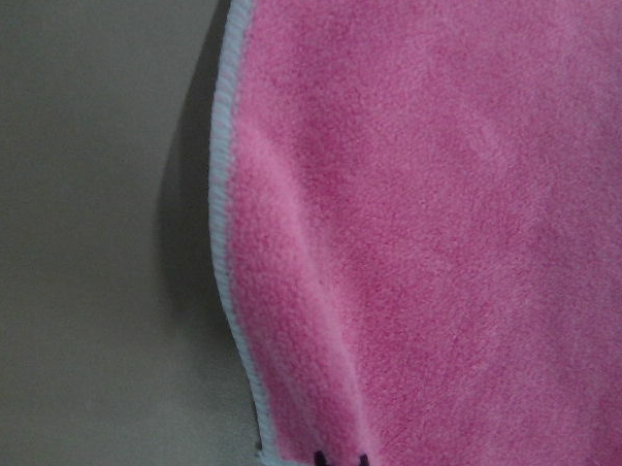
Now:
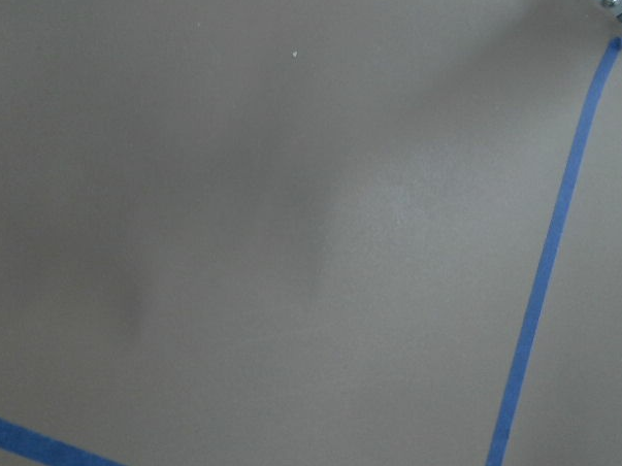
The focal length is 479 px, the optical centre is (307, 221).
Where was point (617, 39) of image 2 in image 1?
out of view
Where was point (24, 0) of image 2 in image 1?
out of view
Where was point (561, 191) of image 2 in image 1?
out of view
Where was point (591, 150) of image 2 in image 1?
out of view
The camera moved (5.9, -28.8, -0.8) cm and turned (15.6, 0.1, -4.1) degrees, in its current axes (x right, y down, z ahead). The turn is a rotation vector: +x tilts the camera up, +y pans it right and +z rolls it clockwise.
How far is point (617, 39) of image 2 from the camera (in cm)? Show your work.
In image 1: out of view, so can't triangulate
Estimated depth ≈ 33.5 cm
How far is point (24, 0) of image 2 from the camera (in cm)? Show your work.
In image 1: out of view, so can't triangulate
Estimated depth ≈ 22.3 cm
